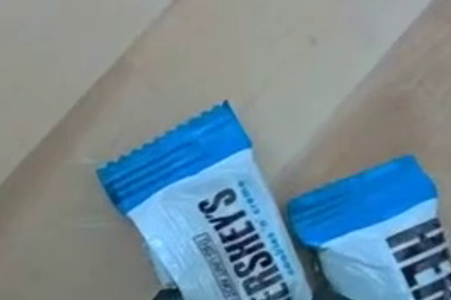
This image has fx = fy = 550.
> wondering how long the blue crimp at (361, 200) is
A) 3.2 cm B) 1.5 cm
A
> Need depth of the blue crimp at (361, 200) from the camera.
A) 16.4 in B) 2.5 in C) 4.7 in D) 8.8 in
C
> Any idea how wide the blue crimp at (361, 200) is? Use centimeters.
1.2 cm
